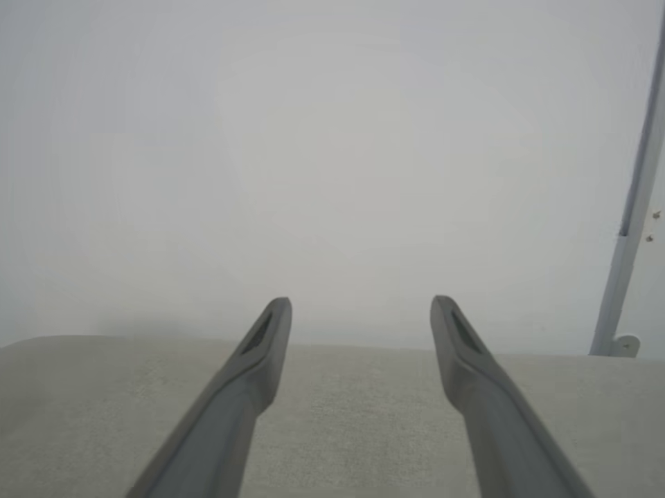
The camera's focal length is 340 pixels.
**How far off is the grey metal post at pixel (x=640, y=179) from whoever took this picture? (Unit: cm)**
48.5

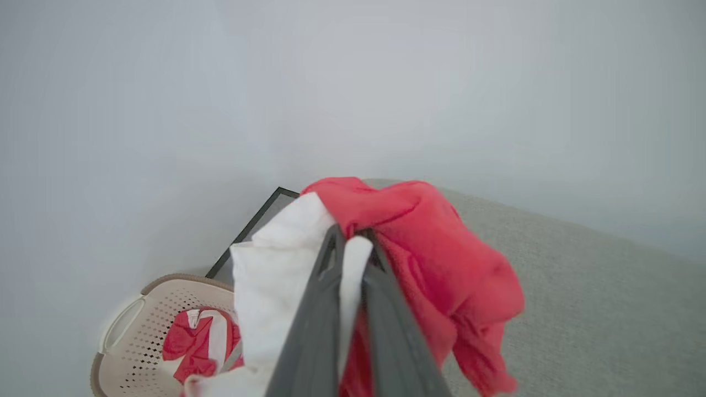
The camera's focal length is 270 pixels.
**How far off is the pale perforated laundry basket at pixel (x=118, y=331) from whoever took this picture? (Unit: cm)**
48.8

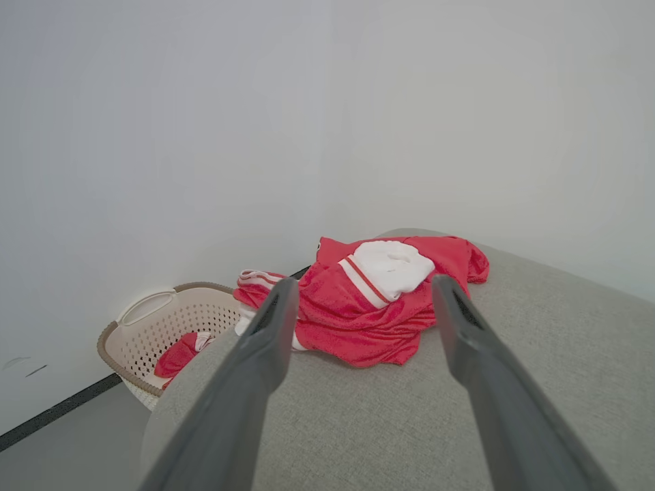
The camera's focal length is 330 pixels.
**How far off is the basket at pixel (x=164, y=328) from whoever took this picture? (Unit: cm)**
72.1

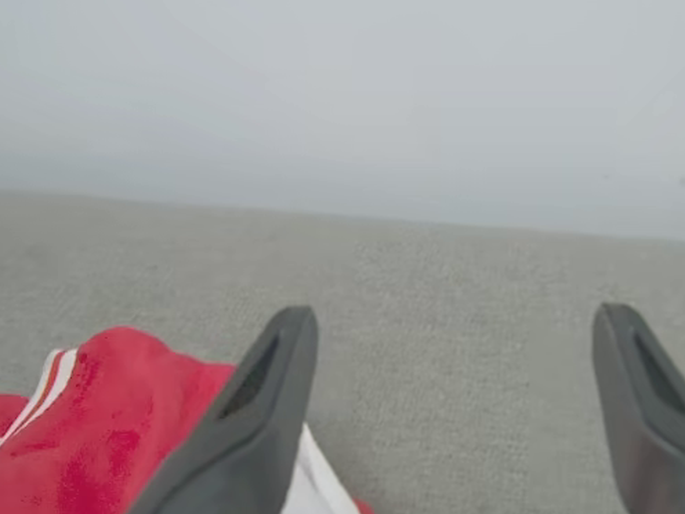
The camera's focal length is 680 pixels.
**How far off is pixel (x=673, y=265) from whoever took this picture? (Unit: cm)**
40.1

